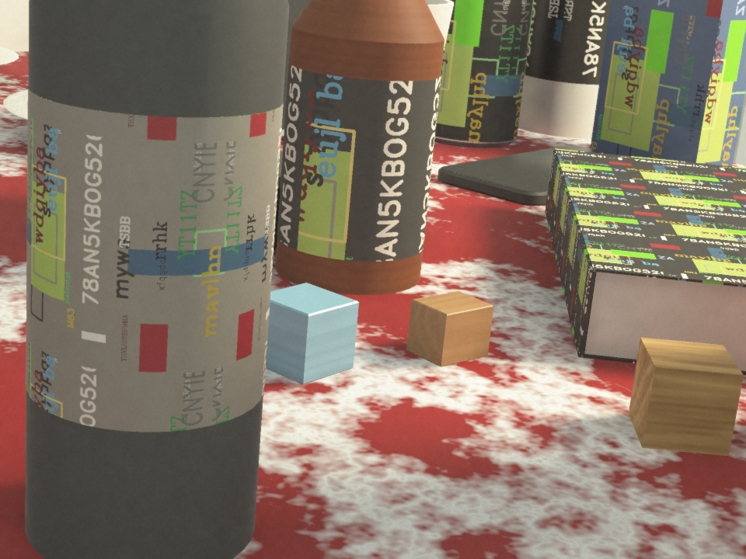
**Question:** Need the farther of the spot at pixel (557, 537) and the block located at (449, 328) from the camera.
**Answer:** The block located at (449, 328).

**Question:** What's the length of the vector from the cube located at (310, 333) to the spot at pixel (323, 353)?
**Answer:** 1.2 centimetres.

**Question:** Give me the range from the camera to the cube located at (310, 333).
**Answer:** 43.7 centimetres.

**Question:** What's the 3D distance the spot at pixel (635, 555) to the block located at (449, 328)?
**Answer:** 13.9 centimetres.

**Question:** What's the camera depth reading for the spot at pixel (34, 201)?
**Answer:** 29.7 centimetres.

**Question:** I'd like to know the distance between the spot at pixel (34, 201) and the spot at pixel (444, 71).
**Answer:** 59.1 centimetres.

